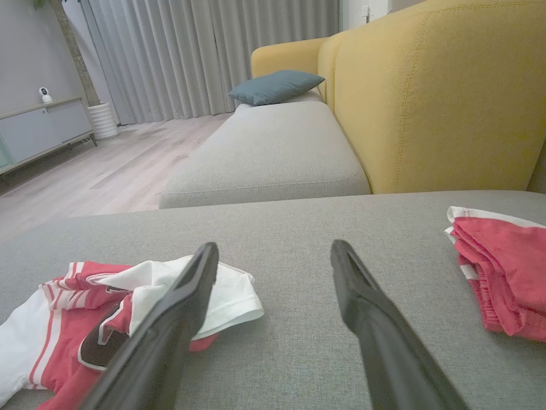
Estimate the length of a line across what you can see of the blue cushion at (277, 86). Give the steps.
True size: about 52.2 cm
Endpoints: (236, 99), (317, 75)
Size in the image = sqrt((317 - 236)^2 + (99 - 75)^2) = 84 px
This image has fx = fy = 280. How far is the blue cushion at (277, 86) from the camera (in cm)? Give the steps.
Depth = focal length * true size / size in the image = 280 * 52.2 / 84 = 174.0 cm
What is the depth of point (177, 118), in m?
3.803
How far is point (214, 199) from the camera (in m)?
0.714
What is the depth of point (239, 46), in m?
3.317
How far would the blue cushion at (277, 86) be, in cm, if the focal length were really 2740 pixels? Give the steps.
Depth = focal length * true size / size in the image = 2740 * 52.2 / 84 = 1702.7 cm
